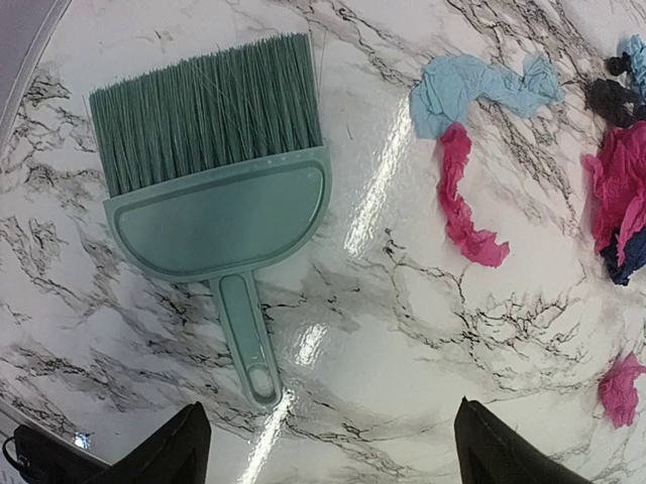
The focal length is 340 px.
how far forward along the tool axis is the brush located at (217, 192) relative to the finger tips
9.5 centimeters
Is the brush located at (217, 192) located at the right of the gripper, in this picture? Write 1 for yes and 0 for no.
0
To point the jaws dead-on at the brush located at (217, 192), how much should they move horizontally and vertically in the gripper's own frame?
left 5.7 centimeters, up 4.5 centimeters
